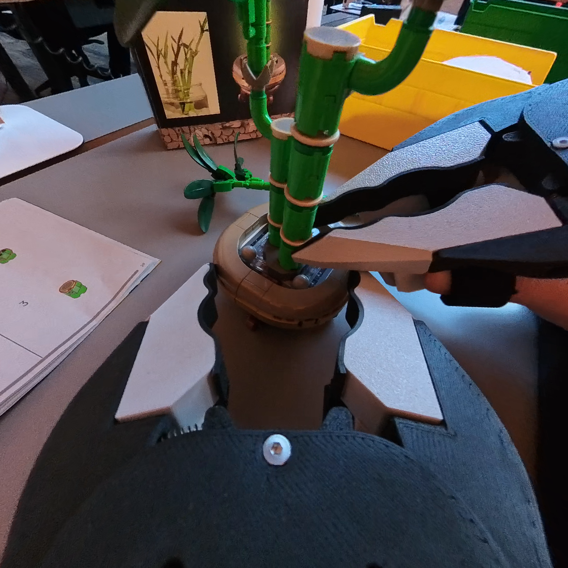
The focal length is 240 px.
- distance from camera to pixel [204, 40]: 24.4 centimeters
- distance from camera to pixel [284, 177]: 11.7 centimeters
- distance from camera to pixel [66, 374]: 15.3 centimeters
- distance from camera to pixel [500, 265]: 8.7 centimeters
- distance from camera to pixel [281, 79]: 30.2 centimeters
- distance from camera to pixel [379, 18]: 64.6 centimeters
